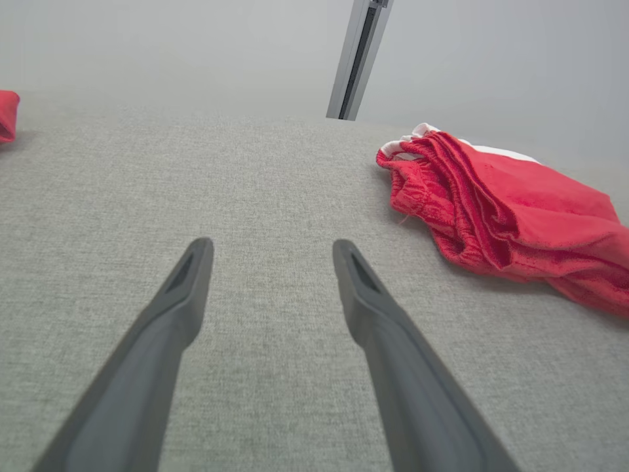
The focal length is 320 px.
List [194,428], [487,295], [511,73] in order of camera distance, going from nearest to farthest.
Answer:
[194,428] < [487,295] < [511,73]

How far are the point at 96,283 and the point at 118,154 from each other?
0.131 metres

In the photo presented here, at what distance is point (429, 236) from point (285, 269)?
0.354ft

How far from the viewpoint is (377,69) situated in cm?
65.5

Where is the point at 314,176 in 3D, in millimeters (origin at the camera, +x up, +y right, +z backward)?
(49, -1, -263)

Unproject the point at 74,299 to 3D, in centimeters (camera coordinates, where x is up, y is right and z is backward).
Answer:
(-3.1, -11.6, -14.4)

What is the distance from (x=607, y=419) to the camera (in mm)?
163

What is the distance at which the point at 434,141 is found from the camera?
243 millimetres

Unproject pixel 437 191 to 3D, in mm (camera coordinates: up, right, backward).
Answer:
(30, 81, -222)

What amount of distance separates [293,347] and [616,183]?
1.500 feet

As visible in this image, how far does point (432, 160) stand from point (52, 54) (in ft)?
2.258

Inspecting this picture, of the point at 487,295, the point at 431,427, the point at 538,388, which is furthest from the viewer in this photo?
the point at 487,295

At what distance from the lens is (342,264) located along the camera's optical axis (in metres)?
0.095

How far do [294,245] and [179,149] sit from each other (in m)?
0.143

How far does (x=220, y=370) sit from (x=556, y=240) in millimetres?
189

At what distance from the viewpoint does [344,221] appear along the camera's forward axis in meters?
0.225

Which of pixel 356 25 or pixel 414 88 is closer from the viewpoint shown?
pixel 356 25

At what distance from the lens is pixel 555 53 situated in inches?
26.86

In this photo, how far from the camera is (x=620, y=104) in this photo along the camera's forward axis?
78.0 cm

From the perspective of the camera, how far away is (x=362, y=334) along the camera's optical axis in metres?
0.081

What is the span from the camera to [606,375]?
18.1 centimetres

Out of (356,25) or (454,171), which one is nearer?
(454,171)
